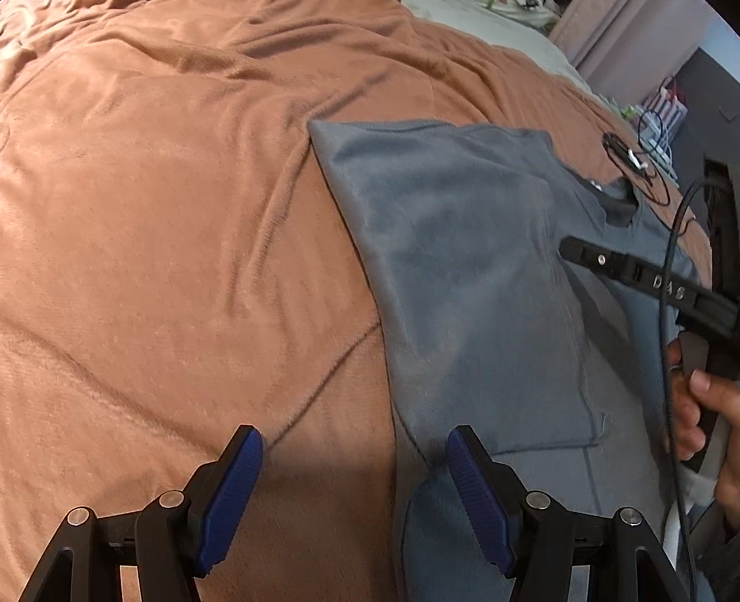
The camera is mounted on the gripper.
What is the depth value of the brown blanket at [125, 231] (cm)?
Approximately 13.6 cm

distance camera pixel [378, 586]
Answer in cm.
Approximately 10.0 cm

Camera distance of pixel [274, 189] (cm)?
Approximately 17.4 cm

Give me the range from the camera to pixel [408, 472]. Answer in cm.
Approximately 12.2 cm

Pixel [382, 513] and pixel [578, 383]: how much farther off is the second one (cm)?
Approximately 6.2 cm

What's the camera depth reading for pixel [479, 314] (cm)?
Approximately 16.9 cm

